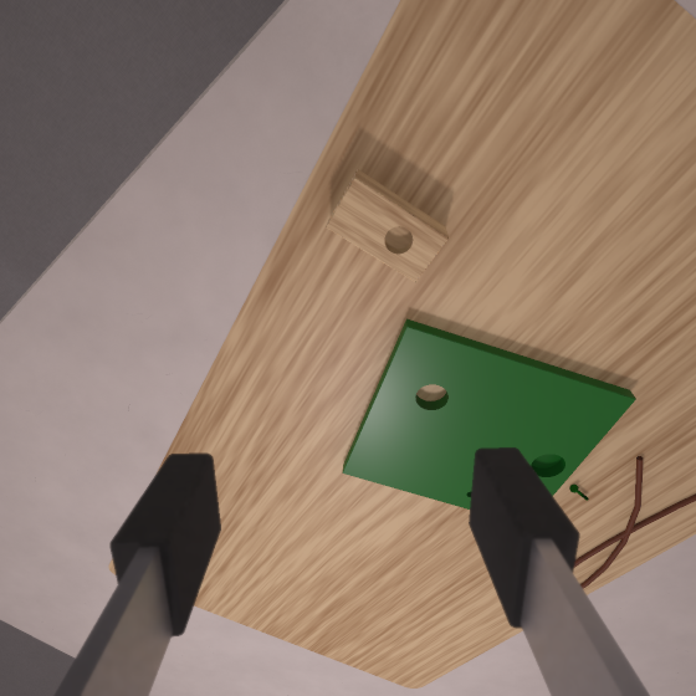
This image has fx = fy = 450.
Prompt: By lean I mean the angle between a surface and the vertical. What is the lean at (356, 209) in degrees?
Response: 90

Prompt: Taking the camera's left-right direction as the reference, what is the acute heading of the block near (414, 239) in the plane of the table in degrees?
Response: 31

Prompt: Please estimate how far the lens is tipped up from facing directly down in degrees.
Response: 33

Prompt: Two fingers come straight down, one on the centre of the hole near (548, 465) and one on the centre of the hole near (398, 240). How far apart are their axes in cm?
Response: 22

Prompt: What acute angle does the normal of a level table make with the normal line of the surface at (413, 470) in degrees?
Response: 0

